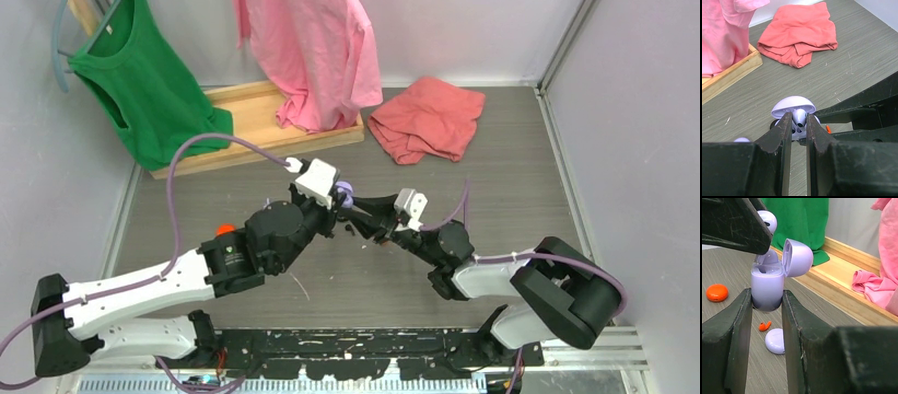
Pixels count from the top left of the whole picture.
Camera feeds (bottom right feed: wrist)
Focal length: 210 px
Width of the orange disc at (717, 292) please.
Looks like 4.9 centimetres.
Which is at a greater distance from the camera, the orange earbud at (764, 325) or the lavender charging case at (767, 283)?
The orange earbud is the farther one.
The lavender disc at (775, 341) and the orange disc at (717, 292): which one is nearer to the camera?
The lavender disc, by the look of it.
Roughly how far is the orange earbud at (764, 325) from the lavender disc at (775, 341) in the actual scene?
approx 5.0 centimetres
